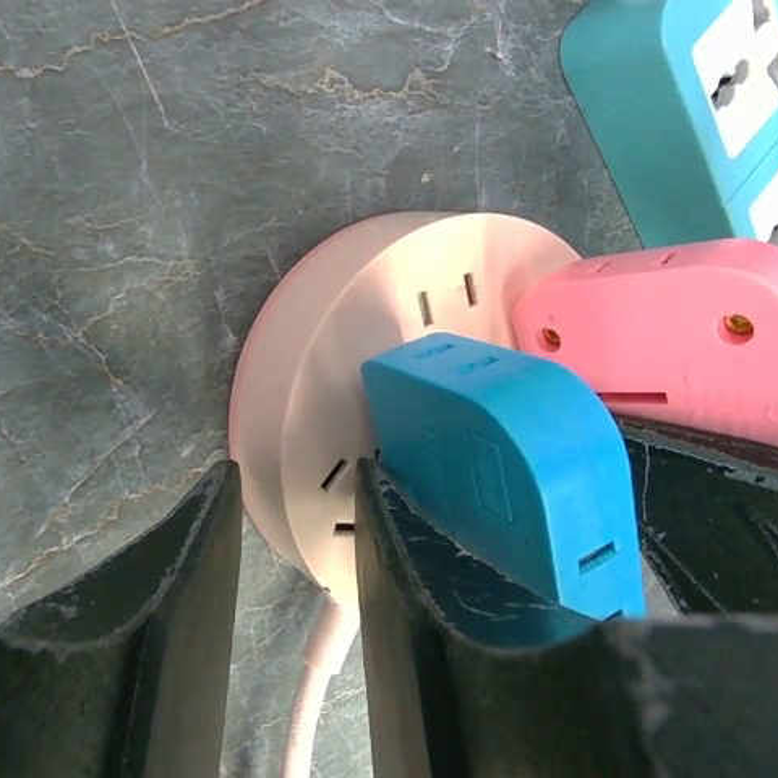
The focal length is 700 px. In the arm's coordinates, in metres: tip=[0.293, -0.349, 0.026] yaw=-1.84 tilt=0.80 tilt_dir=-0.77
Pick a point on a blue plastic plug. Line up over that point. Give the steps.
Blue plastic plug: pixel (500, 436)
Spot straight below the gripper: (293, 478)
Gap right in the picture ~ 0.007 m
Gap up in the picture ~ 0.022 m
Picture right, in the arm's axes = (cos(yaw), sin(yaw)) = (cos(-1.84), sin(-1.84)) = (-0.266, -0.964)
Picture up, in the arm's axes = (-sin(yaw), cos(yaw)) = (0.964, -0.266)
Move = gap right * picture right + gap up * picture up = 0.007 * (-0.266, -0.964) + 0.022 * (0.964, -0.266) = (0.019, -0.013) m
Target = tip + move = (0.293, -0.349) + (0.019, -0.013) = (0.312, -0.362) m
Length of the move = sqrt(0.019**2 + (-0.013)**2) = 0.023 m
Lined up already (within 0.02 m)? 0.023 >= 0.02, so no
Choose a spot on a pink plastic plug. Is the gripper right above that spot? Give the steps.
Pink plastic plug: pixel (684, 324)
Spot straight below the gripper: (293, 478)
Gap right in the picture ~ 0.058 m
Gap up in the picture ~ 0.034 m
Picture right, in the arm's axes = (cos(yaw), sin(yaw)) = (cos(-1.84), sin(-1.84)) = (-0.266, -0.964)
Picture up, in the arm's axes = (-sin(yaw), cos(yaw)) = (0.964, -0.266)
Move = gap right * picture right + gap up * picture up = 0.058 * (-0.266, -0.964) + 0.034 * (0.964, -0.266) = (0.017, -0.065) m
Target = tip + move = (0.293, -0.349) + (0.017, -0.065) = (0.310, -0.414) m
Length of the move = sqrt(0.017**2 + (-0.065)**2) = 0.067 m
Lined up (within 0.02 m)? 0.067 >= 0.02, so no
